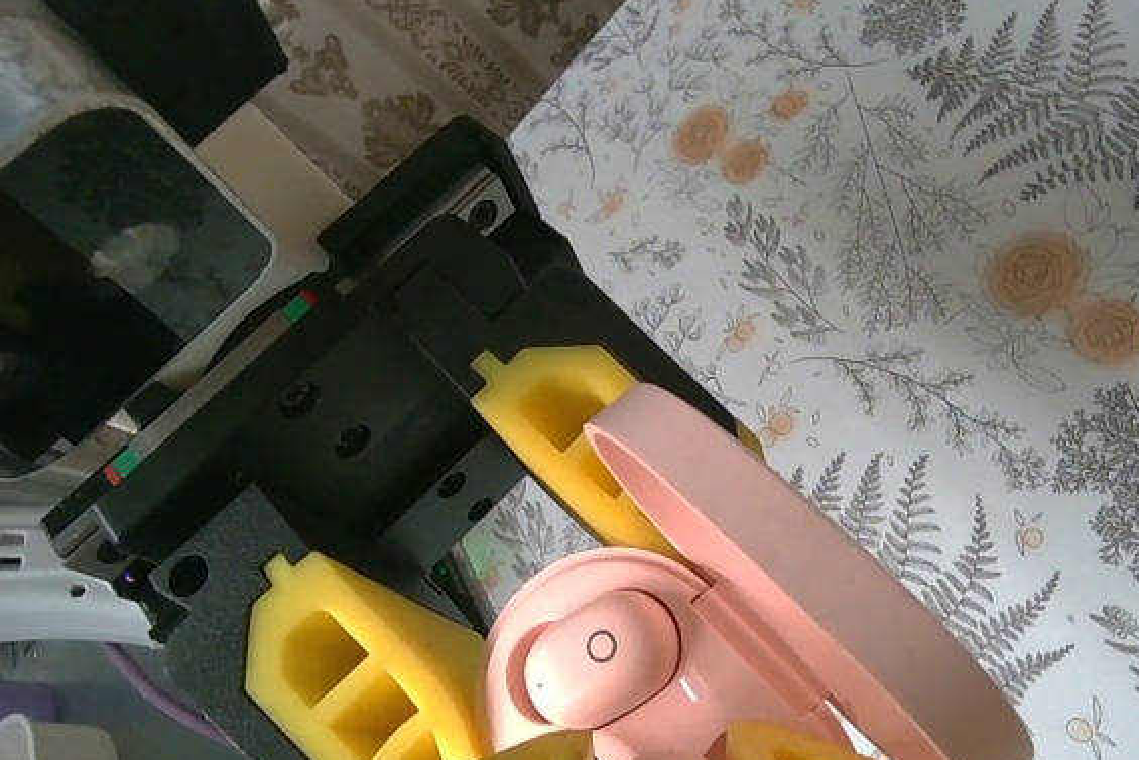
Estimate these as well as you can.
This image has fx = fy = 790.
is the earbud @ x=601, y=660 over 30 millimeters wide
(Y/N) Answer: N.
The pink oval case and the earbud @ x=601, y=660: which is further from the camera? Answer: The earbud.
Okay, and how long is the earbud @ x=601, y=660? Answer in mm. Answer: ~21 millimeters.
